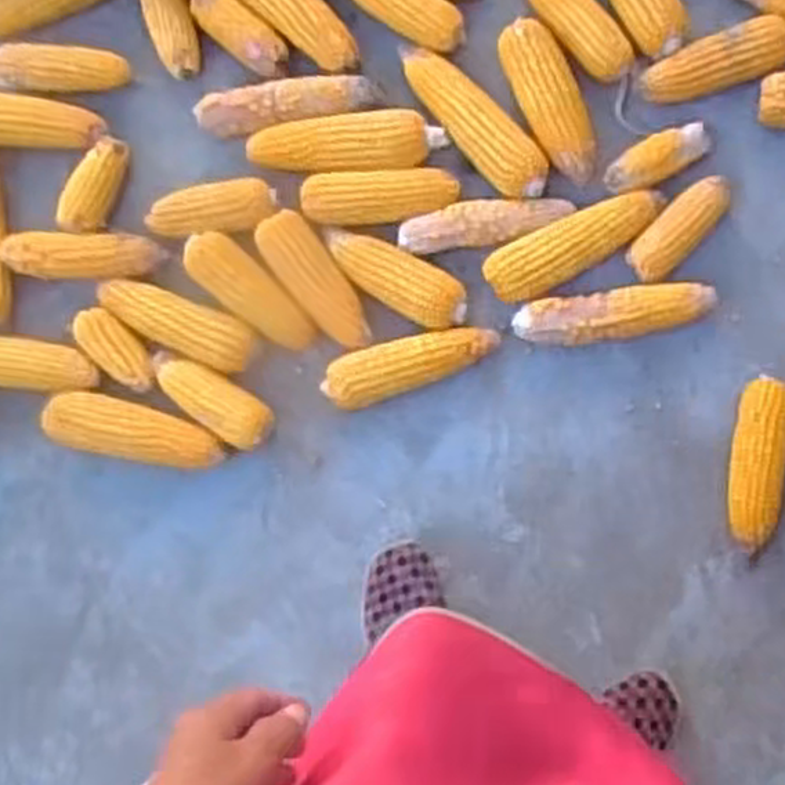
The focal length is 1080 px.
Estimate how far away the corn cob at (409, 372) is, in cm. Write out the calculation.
Opposite edges: (322, 394), (495, 331)
True size ≈ 19.9 cm
Size in pixels = √((495 − 322)² + (394 − 331)²) = 184 px
Depth = focal length × true size / size in pixels = 1080 × 19.9 / 184 = 116.8 cm
